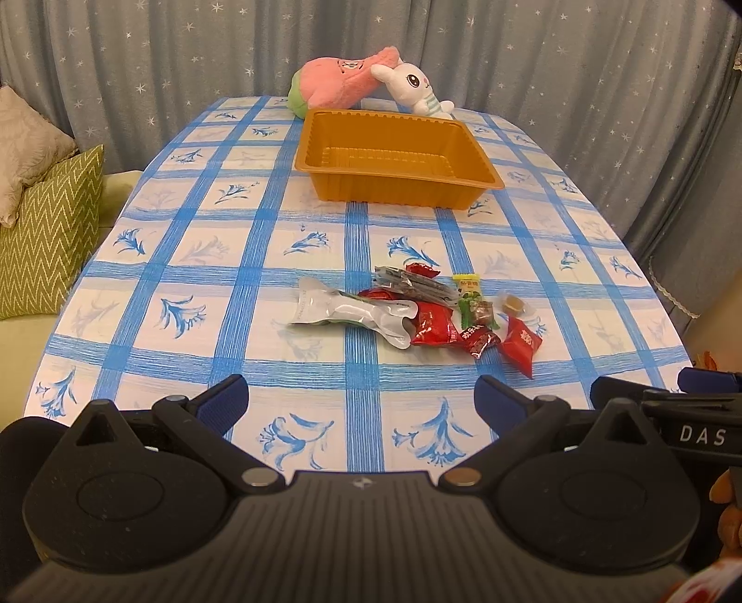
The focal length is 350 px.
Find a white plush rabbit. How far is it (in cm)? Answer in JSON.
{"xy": [412, 86], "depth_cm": 56.9}
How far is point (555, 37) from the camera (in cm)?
65.1
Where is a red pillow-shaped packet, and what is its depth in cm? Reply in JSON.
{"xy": [433, 327], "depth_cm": 28.5}
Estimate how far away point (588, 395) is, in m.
0.280
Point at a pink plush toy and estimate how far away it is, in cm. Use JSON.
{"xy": [333, 80], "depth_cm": 57.1}
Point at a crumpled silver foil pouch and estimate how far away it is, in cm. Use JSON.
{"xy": [353, 316], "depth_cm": 30.2}
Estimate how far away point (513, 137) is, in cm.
70.9
